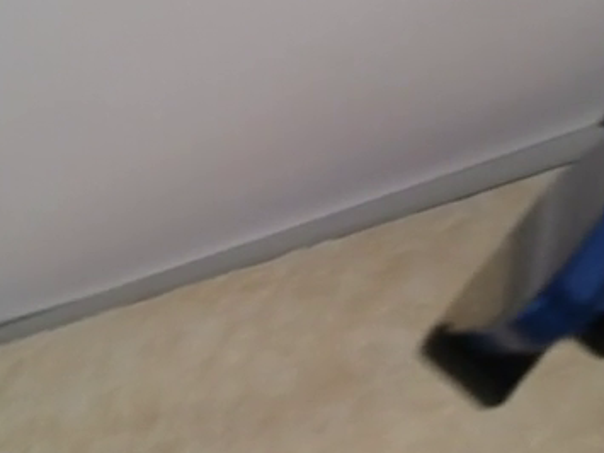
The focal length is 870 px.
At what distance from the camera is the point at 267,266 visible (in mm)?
546

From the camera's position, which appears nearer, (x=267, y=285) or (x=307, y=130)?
(x=307, y=130)

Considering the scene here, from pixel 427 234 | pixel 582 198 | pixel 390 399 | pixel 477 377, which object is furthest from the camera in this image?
pixel 427 234

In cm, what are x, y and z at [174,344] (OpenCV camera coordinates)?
(-8.3, 7.7, 56.2)

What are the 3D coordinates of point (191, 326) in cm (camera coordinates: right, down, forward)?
(-7.2, 6.5, 56.1)

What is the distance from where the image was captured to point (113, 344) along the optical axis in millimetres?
604

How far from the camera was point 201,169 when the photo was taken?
0.546 metres

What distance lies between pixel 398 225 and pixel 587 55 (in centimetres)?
14.3

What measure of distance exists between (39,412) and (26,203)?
0.152 metres

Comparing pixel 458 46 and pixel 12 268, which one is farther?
pixel 12 268

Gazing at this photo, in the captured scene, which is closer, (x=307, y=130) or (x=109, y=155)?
(x=307, y=130)

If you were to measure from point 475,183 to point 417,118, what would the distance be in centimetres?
4.9

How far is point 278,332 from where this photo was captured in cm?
50.8

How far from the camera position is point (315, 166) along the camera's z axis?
1.735ft

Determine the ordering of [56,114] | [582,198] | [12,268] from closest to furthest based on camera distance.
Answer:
[582,198] → [56,114] → [12,268]

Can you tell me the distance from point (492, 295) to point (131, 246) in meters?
0.473

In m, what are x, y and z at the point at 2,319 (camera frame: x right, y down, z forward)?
(-0.271, 0.085, 0.767)

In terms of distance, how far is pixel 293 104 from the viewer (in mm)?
486

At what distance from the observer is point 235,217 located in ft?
1.918

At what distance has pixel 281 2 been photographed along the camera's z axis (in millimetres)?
425

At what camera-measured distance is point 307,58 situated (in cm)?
45.5

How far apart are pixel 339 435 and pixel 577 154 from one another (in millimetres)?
193

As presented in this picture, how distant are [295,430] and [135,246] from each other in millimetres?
230
